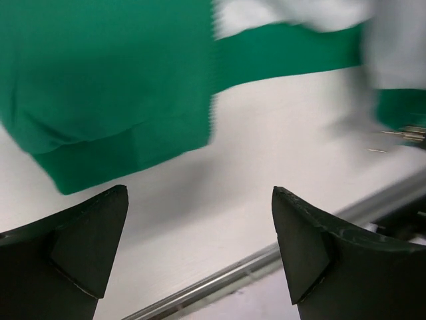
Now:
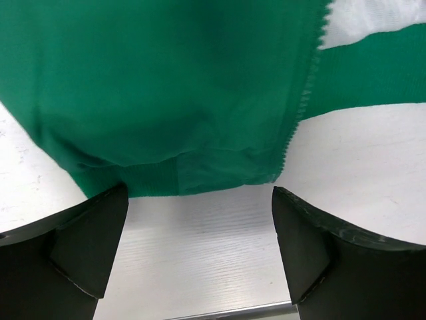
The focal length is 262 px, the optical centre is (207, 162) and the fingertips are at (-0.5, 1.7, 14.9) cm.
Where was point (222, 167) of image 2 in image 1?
[168, 135]
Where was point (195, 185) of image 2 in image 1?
[150, 157]
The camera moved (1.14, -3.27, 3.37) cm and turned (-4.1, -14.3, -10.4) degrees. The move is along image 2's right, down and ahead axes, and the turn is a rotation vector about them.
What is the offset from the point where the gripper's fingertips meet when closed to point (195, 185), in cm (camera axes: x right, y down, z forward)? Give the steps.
Match in image 1: (150, 157)
Lens distortion: small
With the camera's turn undone = (150, 157) rotated by (4.1, 14.3, 10.4) degrees = (219, 134)
Parallax in y = 134 - 185 = -51 px
Pixels from centre = 134 - 162 = -28 px
Depth = (focal length · move down - pixels from centre · move ahead) / parallax = (262 · (-3.27) - (-28) · 3.37) / (-51) = (-856.74 - (-94.36)) / (-51) = -762.38 / (-51) = 14.9 cm
Right of the camera = (x - centre x) · depth / focal length = (195 - 207) · 14.9 / 262 = -0.7 cm
Down from the camera = (y - centre y) · depth / focal length = (185 - 162) · 14.9 / 262 = 1.3 cm
From the fingertips = (right, down, depth) - fingertips = (-0.7, 1.3, 14.9) - (-0.5, 1.7, 14.9) = (-0.2, -0.4, 0.0) cm
Between the fingers? yes
